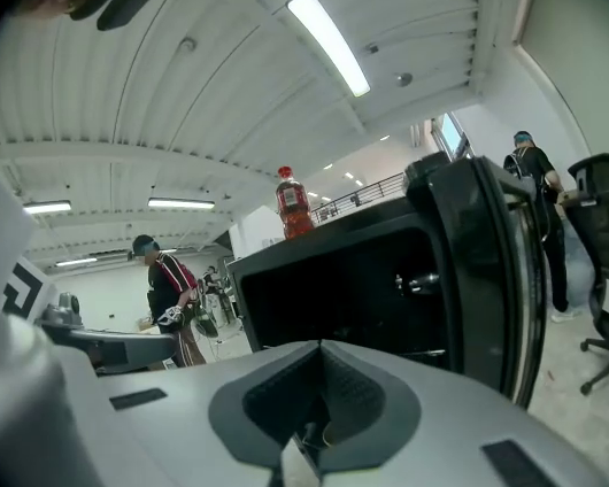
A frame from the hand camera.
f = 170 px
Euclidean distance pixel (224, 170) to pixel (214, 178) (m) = 0.39
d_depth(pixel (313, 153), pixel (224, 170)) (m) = 0.38
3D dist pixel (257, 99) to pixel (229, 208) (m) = 2.77
